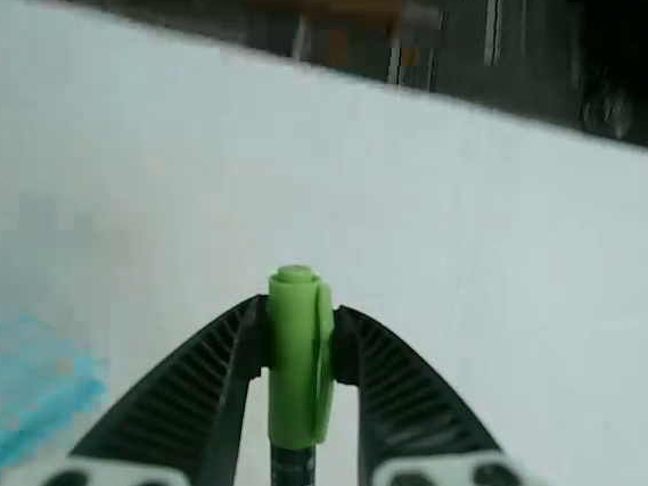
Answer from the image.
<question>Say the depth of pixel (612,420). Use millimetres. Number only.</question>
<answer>329</answer>
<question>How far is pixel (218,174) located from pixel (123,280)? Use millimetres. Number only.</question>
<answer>95</answer>
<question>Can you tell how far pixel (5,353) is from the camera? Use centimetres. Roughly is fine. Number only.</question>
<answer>30</answer>
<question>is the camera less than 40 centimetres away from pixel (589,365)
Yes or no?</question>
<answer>yes</answer>
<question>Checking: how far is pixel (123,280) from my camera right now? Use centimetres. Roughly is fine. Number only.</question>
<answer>32</answer>
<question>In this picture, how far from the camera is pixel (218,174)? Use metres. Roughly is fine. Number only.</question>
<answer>0.36</answer>
